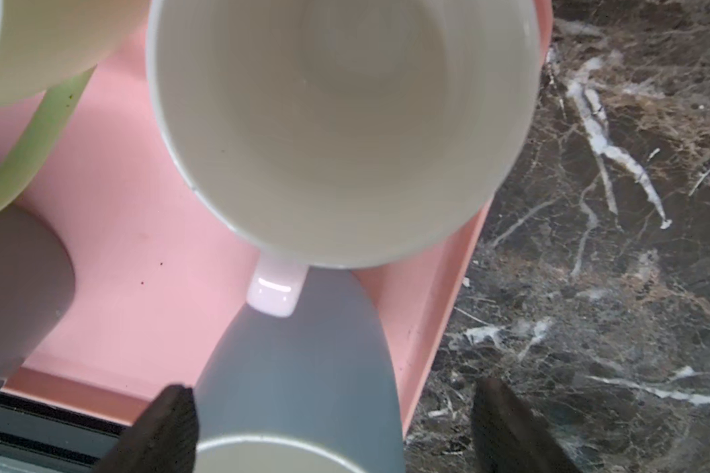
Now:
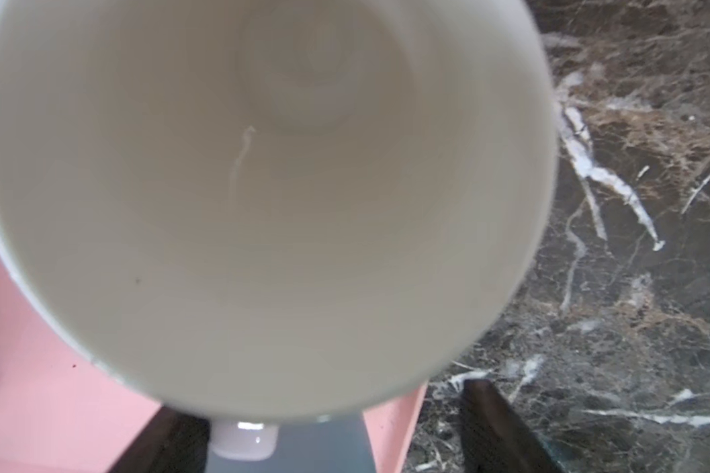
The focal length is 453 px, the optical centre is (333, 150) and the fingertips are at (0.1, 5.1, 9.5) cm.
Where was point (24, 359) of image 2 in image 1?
[101, 273]
